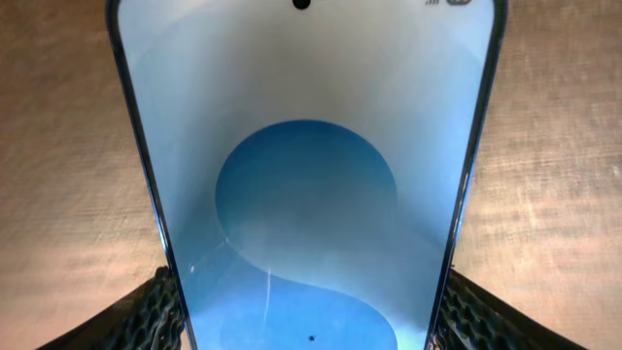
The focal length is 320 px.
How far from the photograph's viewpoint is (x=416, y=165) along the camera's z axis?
0.071m

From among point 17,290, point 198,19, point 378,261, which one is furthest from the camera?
point 17,290

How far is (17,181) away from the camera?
9.1 cm

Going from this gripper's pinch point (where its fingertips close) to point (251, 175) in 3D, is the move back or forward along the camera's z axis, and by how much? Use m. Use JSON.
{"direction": "back", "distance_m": 0.022}

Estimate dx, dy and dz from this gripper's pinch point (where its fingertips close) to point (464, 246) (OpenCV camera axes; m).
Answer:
(0.048, -0.012, 0.001)

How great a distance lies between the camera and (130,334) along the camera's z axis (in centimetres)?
6.7

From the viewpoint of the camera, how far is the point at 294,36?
0.061m

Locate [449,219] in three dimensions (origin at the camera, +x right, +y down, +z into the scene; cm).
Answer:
(3.4, 1.1, 7.7)

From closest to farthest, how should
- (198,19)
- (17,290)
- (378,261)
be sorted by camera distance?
(198,19) < (378,261) < (17,290)

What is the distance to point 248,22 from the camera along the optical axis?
6.0cm

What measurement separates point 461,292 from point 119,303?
0.268ft

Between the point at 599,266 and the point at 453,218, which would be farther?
the point at 599,266

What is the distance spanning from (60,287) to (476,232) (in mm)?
141

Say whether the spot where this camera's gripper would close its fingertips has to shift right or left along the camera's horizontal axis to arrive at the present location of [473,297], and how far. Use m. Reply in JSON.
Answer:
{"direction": "right", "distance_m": 0.040}

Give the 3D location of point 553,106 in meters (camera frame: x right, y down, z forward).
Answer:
(0.059, -0.017, 0.076)

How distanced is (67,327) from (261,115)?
12.2 cm

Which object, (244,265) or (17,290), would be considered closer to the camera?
(244,265)

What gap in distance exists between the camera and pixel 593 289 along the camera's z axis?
10.3 cm

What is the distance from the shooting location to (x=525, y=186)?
0.282 feet

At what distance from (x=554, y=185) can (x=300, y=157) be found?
71 millimetres

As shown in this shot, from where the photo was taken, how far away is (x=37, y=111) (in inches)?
3.17

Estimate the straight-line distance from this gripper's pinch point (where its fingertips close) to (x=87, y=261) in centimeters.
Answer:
7.4

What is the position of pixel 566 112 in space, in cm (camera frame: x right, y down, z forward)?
(6.2, -1.6, 7.6)

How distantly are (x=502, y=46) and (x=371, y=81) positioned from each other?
1.29 inches

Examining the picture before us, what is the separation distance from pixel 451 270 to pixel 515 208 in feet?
0.084

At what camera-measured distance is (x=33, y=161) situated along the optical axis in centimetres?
8.7
